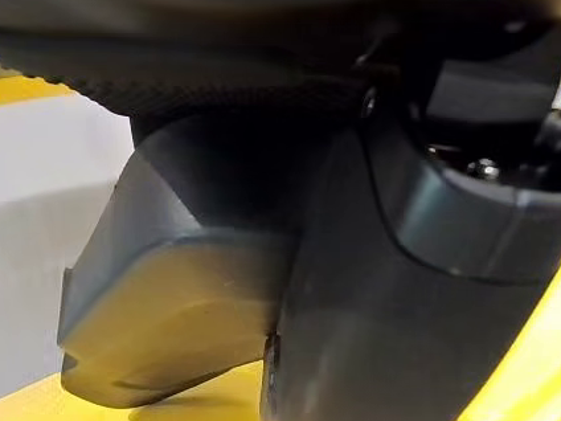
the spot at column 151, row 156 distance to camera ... 8.6 centimetres
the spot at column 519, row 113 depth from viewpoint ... 5.9 centimetres
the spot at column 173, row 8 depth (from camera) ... 5.1 centimetres
